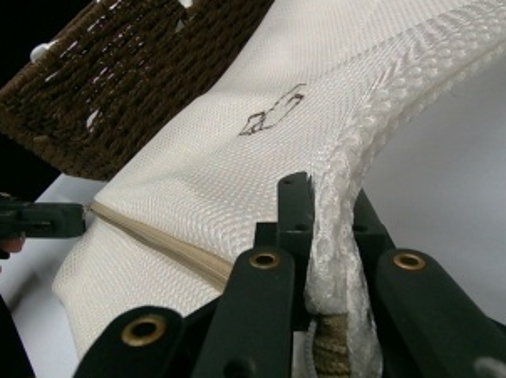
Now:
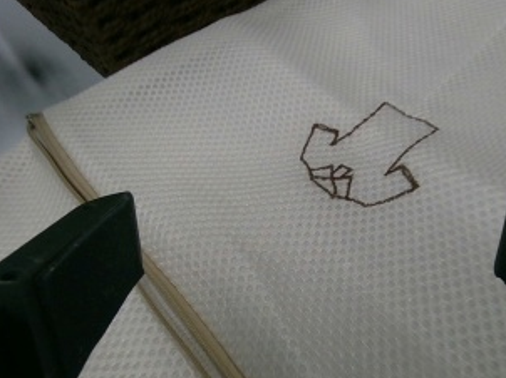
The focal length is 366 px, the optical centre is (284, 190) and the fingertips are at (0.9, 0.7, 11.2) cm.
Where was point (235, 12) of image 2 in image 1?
[193, 99]
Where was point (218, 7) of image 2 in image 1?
[179, 102]
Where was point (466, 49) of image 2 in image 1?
[356, 27]
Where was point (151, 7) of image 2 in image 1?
[134, 122]
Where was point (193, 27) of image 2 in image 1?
[167, 121]
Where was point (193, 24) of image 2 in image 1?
[166, 120]
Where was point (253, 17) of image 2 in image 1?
[206, 96]
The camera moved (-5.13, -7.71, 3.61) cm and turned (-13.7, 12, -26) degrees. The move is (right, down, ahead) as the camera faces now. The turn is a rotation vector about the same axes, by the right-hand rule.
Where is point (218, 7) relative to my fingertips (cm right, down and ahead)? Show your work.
Same point in image 1: (179, 102)
Lens distortion: small
Without the rotation = (179, 102) rotated by (13.7, -12, 26) degrees = (158, -73)
Disparity in y = -73 - 7 = -80 px
Pixels from centre = -73 - 190 = -263 px
Depth = (focal length × move down - pixels from centre × move ahead) / disparity = (366 × (-7.71) - (-263) × 3.61) / (-80) = (-2821.86 - (-949.43)) / (-80) = -1872.43 / (-80) = 23.4 cm
Right of the camera = (x - centre x) × depth / focal length = (218 - 284) × 23.4 / 366 = -4.2 cm
Down from the camera = (y - centre y) × depth / focal length = (7 - 190) × 23.4 / 366 = -11.7 cm
From the fingertips = (right, down, depth) - fingertips = (-4.2, -11.7, 23.4) - (0.9, 0.7, 11.2) = (-5.1, -12.4, 12.2) cm
Between the fingers? no
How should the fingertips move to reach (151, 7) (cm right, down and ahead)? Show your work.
Same point in image 1: (134, 122)
Lens distortion: small
Without the rotation = (134, 122) rotated by (13.7, -12, 26) degrees = (95, -81)
Disparity in y = -81 - 7 = -88 px
Pixels from centre = -81 - 190 = -271 px
Depth = (focal length × move down - pixels from centre × move ahead) / disparity = (366 × (-7.71) - (-271) × 3.61) / (-88) = (-2821.86 - (-978.31)) / (-88) = -1843.55 / (-88) = 20.9 cm
Right of the camera ≈ -7.7 cm
Down from the camera ≈ -10.6 cm
From the fingertips = (right, down, depth) - fingertips = (-7.7, -10.6, 20.9) - (0.9, 0.7, 11.2) = (-8.6, -11.3, 9.7) cm
Between the fingers? no
